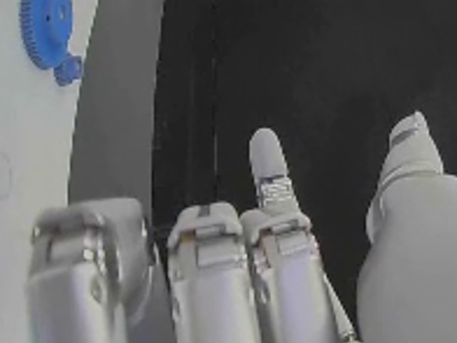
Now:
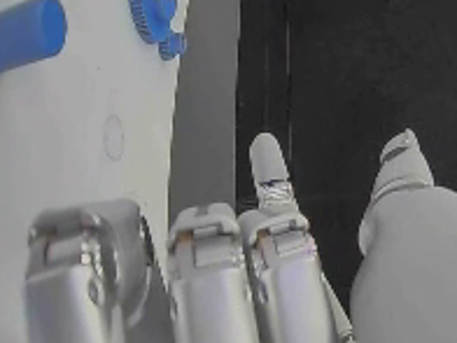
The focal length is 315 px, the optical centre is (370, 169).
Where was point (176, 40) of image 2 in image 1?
[71, 64]
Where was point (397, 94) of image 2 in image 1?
[324, 112]
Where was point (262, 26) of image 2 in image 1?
[186, 42]
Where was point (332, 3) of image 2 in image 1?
[259, 19]
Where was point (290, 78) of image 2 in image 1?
[214, 96]
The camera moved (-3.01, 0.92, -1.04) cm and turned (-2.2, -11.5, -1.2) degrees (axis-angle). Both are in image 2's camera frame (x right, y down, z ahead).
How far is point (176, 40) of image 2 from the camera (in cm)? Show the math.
Match in image 1: (71, 64)
Lens distortion: too large to triangulate
Depth by eye ≈ 23.2 cm
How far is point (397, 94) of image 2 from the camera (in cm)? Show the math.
Match in image 1: (324, 112)
Lens distortion: too large to triangulate
Depth by eye ≈ 94.7 cm
